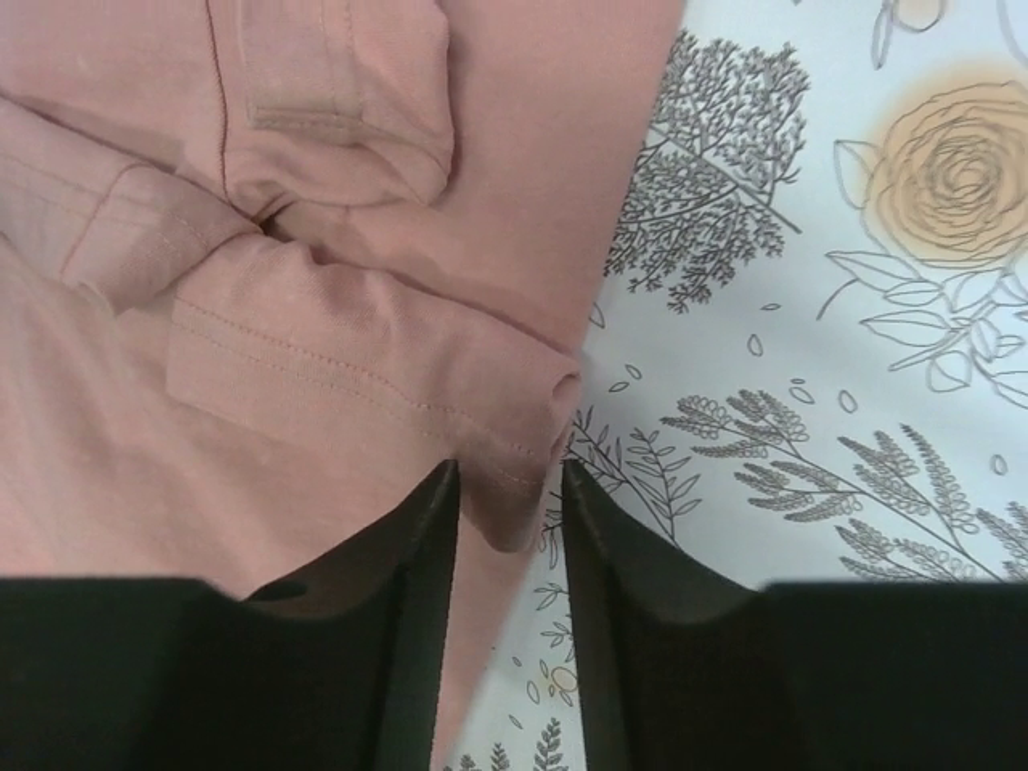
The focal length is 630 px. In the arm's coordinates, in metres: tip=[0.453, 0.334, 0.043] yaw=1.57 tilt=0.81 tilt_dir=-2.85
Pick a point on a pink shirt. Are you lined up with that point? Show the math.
Pink shirt: pixel (322, 354)
Spot straight below the gripper: (508, 473)
Gap right in the image ≈ -0.046 m
Gap up in the image ≈ 0.028 m
Image right, in the arm's axes = (cos(yaw), sin(yaw)) = (cos(1.57), sin(1.57)) = (0.001, 1.000)
Image up, in the arm's axes = (-sin(yaw), cos(yaw)) = (-1.000, 0.001)
Move = gap right × image right + gap up × image up = -0.046 × (0.001, 1.000) + 0.028 × (-1.000, 0.001) = (-0.028, -0.046) m
Goal = tip + move = (0.453, 0.334) + (-0.028, -0.046) = (0.425, 0.288) m
Length of the move = √((-0.028)² + (-0.046)²) = 0.054 m
Lined up (within 0.02 m)? 0.054 ≥ 0.02, so no
